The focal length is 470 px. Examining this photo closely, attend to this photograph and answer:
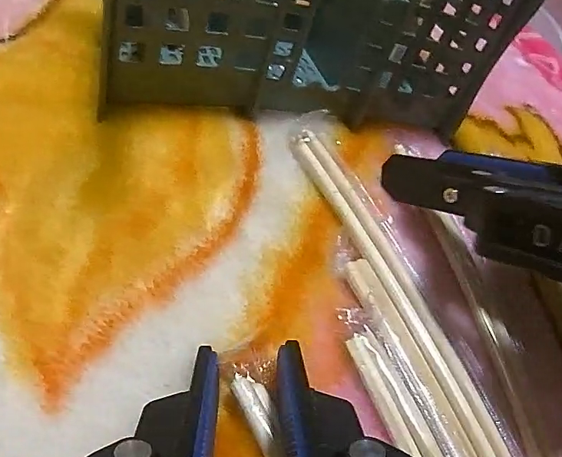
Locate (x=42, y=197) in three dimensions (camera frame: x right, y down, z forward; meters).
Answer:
(-0.073, -0.010, 0.133)

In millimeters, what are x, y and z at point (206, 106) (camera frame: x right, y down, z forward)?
(-29, -49, 182)

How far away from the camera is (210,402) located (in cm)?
9.3

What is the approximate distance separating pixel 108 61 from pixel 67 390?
10.8cm

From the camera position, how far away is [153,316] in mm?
123

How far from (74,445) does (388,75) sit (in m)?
0.183

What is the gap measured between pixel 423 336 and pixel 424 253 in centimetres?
4.0

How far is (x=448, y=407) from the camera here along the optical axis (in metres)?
0.133

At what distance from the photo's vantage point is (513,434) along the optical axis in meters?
0.137

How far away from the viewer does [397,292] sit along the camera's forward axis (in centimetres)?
15.2

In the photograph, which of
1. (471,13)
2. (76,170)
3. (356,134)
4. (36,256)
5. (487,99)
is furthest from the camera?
(487,99)

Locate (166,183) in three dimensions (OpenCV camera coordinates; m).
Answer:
(-0.038, -0.015, 0.153)

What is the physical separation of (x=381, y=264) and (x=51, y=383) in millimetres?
109

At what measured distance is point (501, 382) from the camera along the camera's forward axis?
150mm

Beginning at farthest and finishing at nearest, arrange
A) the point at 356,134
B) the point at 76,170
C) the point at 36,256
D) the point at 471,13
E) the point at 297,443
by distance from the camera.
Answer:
1. the point at 356,134
2. the point at 471,13
3. the point at 76,170
4. the point at 36,256
5. the point at 297,443

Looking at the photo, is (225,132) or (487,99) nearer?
(225,132)

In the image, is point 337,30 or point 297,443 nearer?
point 297,443

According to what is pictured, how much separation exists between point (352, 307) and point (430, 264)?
4.4 cm

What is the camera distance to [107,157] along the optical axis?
0.151 m

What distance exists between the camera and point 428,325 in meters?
0.152

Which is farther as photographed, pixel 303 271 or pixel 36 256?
pixel 303 271

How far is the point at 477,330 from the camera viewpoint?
160mm

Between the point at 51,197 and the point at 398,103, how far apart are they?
0.155 m
